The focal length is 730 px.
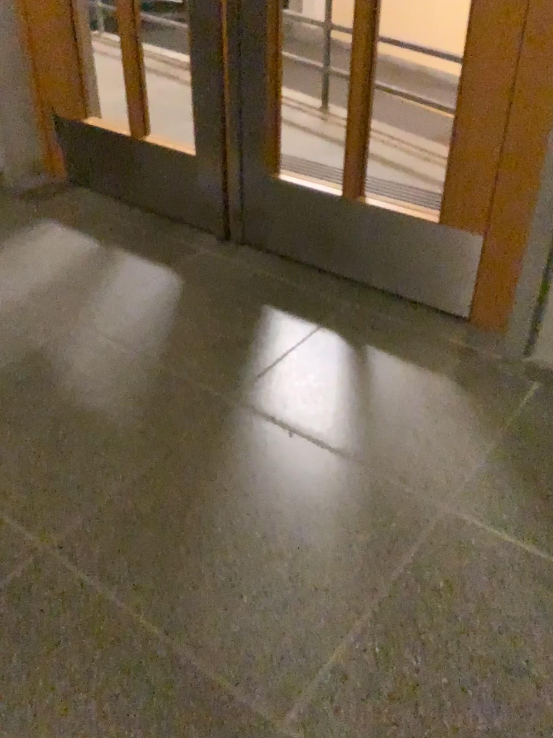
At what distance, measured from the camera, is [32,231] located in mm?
3055

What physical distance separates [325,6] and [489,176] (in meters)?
2.32

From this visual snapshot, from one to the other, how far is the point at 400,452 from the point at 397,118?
239 centimetres

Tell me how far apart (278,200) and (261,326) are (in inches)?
22.5

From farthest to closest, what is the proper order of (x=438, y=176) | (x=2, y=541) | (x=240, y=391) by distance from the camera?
(x=438, y=176) > (x=240, y=391) > (x=2, y=541)

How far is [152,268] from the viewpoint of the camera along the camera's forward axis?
2791 millimetres

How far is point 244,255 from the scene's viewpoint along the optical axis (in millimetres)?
2877

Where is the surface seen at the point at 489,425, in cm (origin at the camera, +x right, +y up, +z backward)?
(60, -16, -208)

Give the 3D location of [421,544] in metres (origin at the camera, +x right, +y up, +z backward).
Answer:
(0.34, -0.41, -1.73)

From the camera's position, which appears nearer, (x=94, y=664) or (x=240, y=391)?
(x=94, y=664)

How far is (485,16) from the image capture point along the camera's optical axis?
78.5 inches

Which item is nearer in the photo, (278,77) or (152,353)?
(152,353)

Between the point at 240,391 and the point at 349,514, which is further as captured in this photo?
the point at 240,391

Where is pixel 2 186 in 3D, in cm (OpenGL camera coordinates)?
(-130, 86, -340)

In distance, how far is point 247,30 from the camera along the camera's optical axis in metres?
2.45

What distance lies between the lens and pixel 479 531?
1769 mm

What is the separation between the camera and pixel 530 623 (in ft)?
5.16

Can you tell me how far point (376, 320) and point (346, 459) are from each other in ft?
2.28

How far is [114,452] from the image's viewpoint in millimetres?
1981

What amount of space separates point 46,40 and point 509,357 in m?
2.32

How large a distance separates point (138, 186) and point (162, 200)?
0.47ft

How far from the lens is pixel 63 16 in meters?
2.98

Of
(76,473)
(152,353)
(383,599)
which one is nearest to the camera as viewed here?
(383,599)
